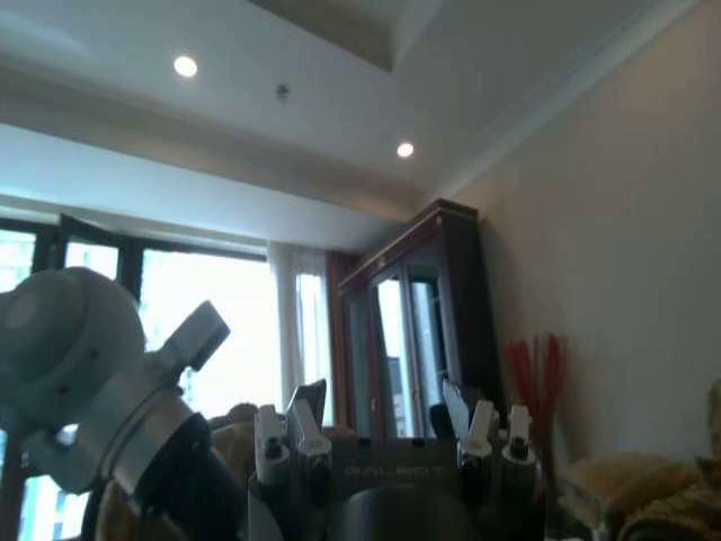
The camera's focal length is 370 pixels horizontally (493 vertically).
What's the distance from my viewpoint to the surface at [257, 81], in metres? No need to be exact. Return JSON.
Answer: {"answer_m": 2.23}
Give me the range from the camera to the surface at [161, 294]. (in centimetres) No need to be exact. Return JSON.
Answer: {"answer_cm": 339}
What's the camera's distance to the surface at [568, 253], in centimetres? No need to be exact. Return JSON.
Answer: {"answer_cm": 227}
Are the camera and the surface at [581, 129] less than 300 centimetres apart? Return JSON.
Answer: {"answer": true}
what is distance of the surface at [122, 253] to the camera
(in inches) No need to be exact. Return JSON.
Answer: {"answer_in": 128}
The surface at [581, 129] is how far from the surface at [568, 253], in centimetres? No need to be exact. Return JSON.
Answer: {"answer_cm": 58}
